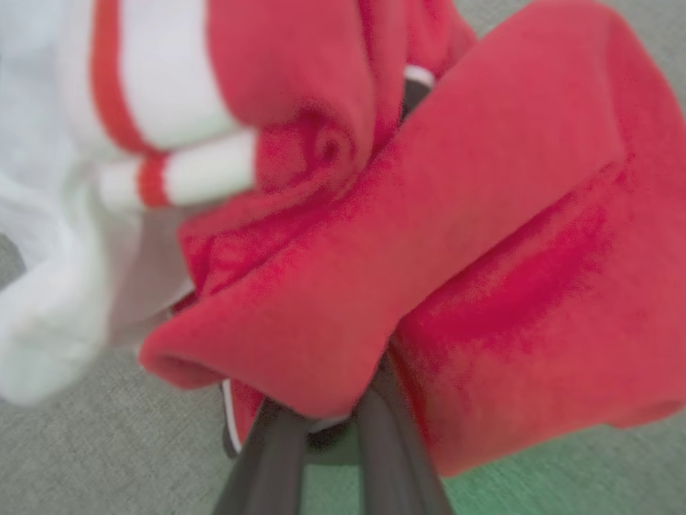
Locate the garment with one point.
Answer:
(441, 215)

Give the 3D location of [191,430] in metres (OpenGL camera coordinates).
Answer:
(-0.051, -0.058, -0.117)

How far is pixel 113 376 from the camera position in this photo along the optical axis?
0.12 m

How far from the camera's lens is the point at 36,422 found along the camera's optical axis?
11.9 cm

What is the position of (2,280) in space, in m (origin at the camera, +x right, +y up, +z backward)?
(-0.136, -0.009, -0.133)

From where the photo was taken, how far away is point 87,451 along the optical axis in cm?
11.5

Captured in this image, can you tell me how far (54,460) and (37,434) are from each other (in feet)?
0.04

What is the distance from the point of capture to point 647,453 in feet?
0.38

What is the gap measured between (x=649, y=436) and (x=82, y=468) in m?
0.19

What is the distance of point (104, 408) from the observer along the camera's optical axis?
0.390 feet

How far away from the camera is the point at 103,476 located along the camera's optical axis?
11.3 centimetres

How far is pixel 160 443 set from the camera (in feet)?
0.38

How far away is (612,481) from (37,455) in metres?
0.19

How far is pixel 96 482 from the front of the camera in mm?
113
